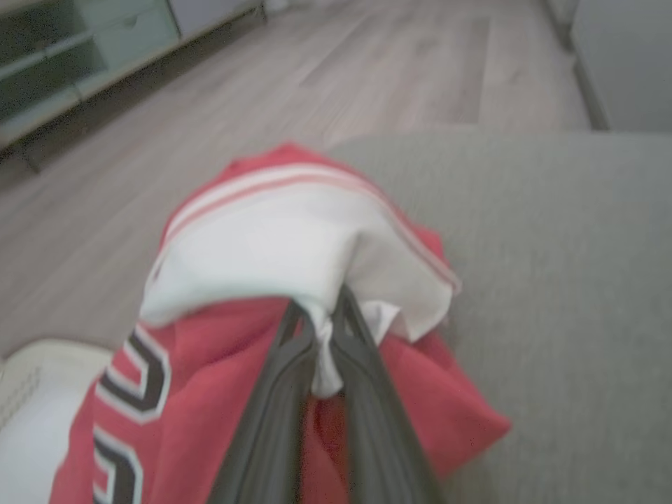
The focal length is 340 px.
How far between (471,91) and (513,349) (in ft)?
4.169

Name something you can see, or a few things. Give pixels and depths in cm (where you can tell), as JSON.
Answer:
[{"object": "garment", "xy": [265, 245]}, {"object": "wooden floor", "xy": [327, 77], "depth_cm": 148.6}]

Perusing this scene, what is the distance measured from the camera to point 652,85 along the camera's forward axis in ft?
1.921

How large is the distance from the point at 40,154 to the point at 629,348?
1.875 m

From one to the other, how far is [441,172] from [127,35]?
1809 millimetres

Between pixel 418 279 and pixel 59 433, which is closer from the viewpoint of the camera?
pixel 418 279

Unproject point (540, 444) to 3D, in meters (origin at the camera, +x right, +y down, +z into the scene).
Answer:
(0.071, 0.066, 0.116)

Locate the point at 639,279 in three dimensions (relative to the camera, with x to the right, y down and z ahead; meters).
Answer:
(0.137, 0.012, 0.155)

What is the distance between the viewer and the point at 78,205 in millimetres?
1018

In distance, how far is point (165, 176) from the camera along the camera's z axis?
106.5 centimetres

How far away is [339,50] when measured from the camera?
1.731 metres

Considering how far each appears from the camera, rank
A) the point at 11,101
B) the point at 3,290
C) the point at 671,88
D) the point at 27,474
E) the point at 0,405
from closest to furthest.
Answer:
the point at 27,474 < the point at 0,405 < the point at 671,88 < the point at 3,290 < the point at 11,101

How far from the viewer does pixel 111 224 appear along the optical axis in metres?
0.918

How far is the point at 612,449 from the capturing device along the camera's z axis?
0.111 m

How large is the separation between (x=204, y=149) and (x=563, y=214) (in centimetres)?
117.5

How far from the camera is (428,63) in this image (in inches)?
56.93

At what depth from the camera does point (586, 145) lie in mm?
245

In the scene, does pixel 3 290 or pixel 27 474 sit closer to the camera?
pixel 27 474
